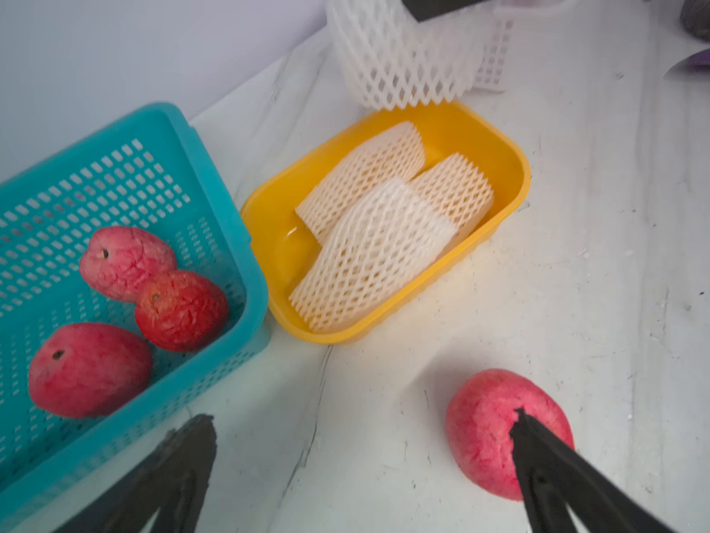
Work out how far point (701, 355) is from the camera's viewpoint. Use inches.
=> 8.8 inches
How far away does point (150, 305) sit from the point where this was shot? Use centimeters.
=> 25.1 centimeters
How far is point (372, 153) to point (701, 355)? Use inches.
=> 12.2 inches
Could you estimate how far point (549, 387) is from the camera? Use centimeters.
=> 23.2 centimeters
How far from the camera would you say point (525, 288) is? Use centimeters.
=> 26.7 centimeters
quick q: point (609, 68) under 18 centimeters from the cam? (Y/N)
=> N
